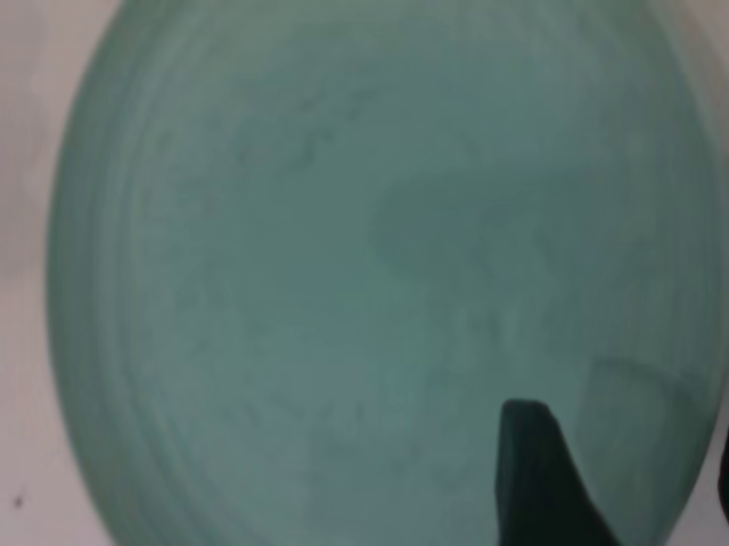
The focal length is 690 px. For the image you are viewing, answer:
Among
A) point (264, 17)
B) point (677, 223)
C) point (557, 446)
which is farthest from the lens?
point (264, 17)

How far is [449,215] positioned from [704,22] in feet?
0.218

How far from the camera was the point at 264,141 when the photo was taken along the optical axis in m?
0.203

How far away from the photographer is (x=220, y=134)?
21.3 cm

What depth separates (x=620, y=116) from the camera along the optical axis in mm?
149

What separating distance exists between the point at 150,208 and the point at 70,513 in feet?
0.403

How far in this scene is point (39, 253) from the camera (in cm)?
26.9

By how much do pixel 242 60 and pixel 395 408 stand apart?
11.2cm

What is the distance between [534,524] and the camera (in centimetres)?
8.6

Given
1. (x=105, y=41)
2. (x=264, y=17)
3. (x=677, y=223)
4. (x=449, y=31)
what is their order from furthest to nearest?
1. (x=105, y=41)
2. (x=264, y=17)
3. (x=449, y=31)
4. (x=677, y=223)

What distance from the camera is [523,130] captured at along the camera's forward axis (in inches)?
6.29

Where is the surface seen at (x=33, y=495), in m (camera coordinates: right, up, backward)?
(-0.128, -0.086, -0.276)

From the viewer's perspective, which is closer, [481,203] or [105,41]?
[481,203]

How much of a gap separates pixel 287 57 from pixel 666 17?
0.100 metres

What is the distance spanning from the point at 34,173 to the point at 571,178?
0.693ft

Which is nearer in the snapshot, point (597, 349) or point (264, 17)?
point (597, 349)

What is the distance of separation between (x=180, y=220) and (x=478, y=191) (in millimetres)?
103

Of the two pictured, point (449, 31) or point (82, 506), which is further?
point (82, 506)

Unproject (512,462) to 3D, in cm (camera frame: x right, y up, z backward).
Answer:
(2.3, -2.7, -10.4)

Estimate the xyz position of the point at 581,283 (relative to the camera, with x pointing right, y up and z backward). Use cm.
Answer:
(4.9, -0.1, -15.4)

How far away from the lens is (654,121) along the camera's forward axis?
0.145 m

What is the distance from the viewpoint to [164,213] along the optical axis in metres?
0.226

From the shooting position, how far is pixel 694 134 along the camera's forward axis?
14.1 cm
